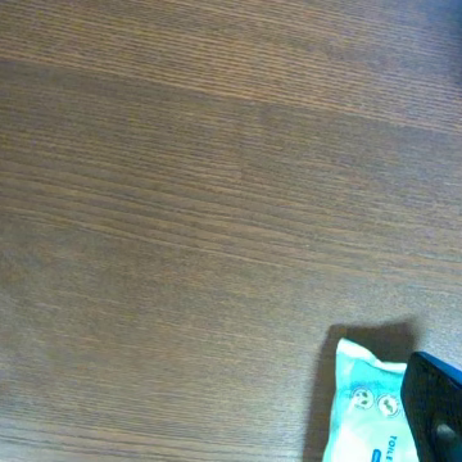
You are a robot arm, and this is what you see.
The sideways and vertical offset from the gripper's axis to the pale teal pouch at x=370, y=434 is 11.0 centimeters right and 16.4 centimeters down.
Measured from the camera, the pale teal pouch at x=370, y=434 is 26.8 centimeters away.
